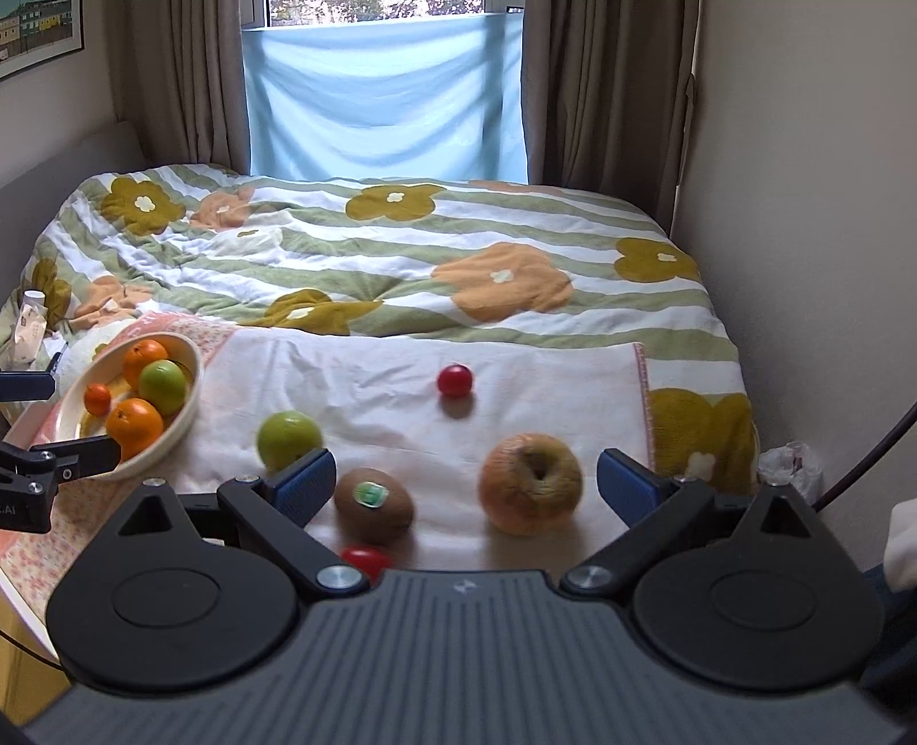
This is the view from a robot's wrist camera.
Q1. Any idea how wide the brown fruit at (530, 487) is?
A1. 6.8 centimetres

Q2. Which lies at the greater depth: the red cherry tomato at (457, 379) or the brown fruit at (530, 487)?
A2. The red cherry tomato

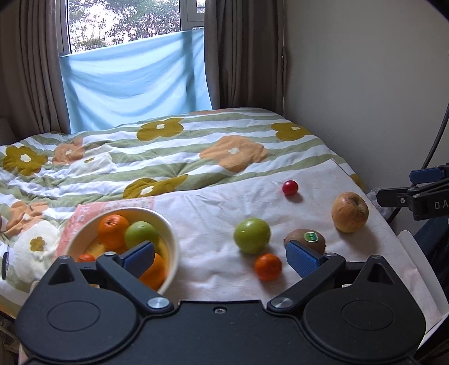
Q3. Any idea how wide the green apple at (251, 233) is?
A3. 5.3 centimetres

Q4. Which lies at the greater depth: the green apple at (251, 233) or the cloth at (244, 32)?
A4. The cloth

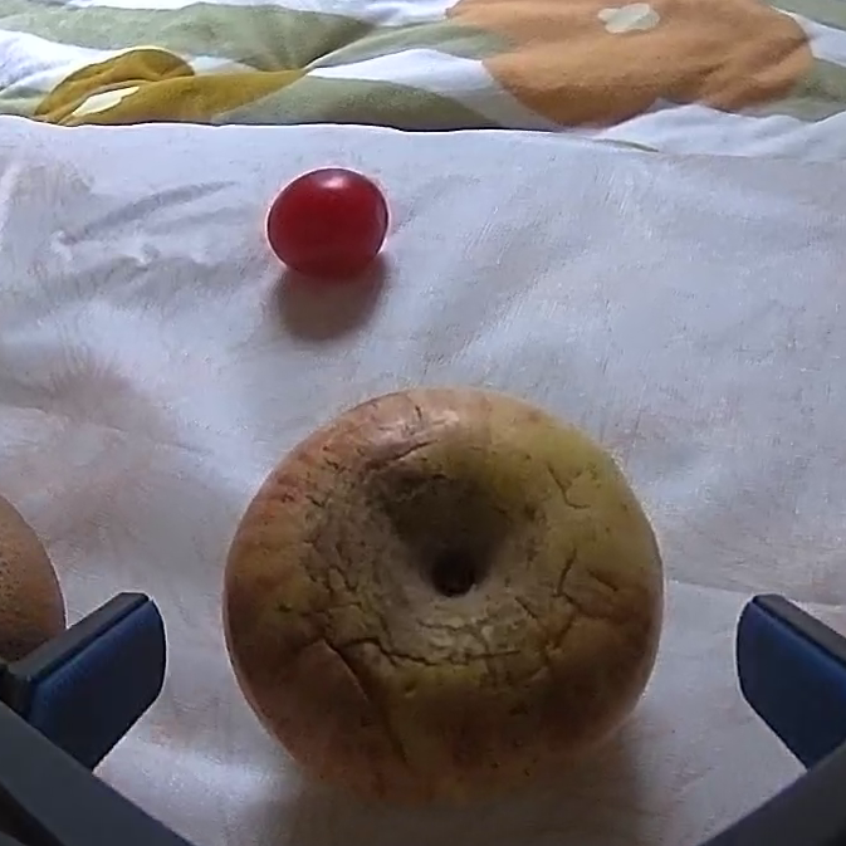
Q5. Which lies at the greater depth: the red cherry tomato at (324, 225) or the brown fruit at (444, 583)?
A5. The red cherry tomato

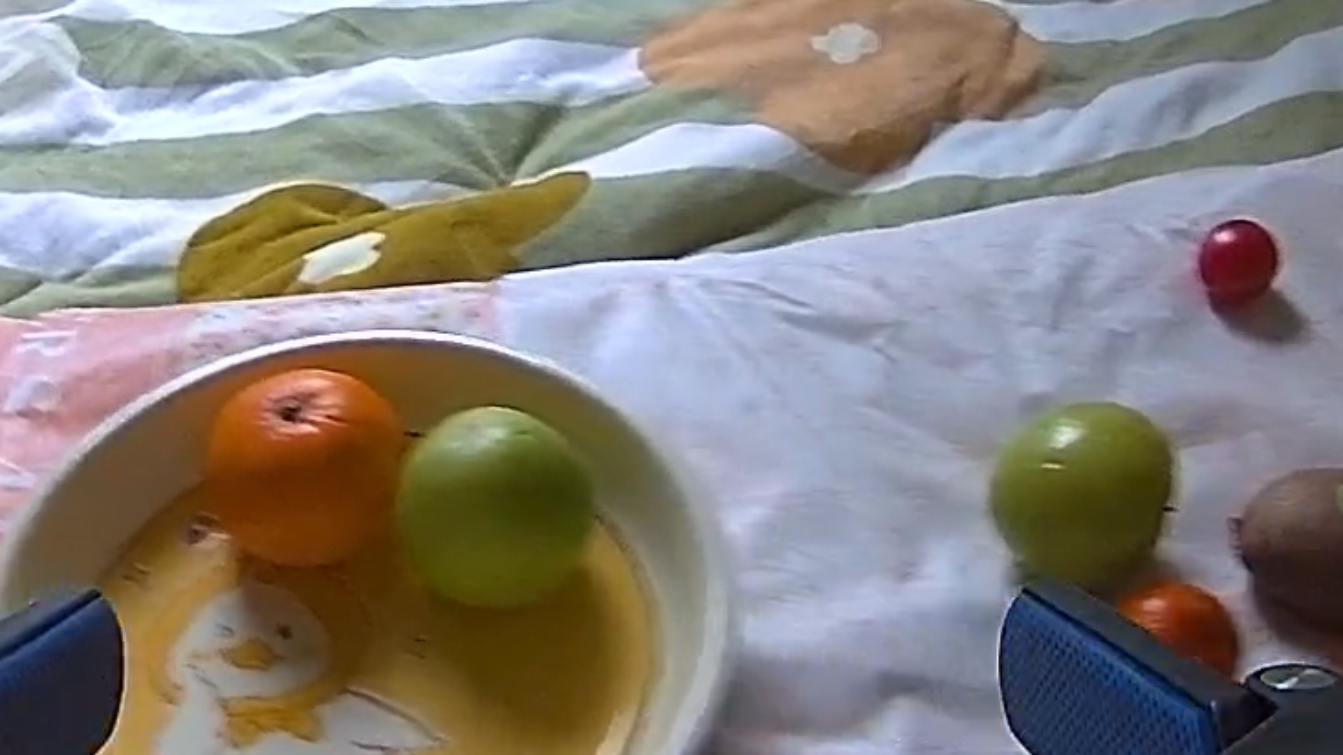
Q6. Which lies at the greater depth: the red tomato at (1232, 259) or the green apple at (499, 499)?
A6. The red tomato

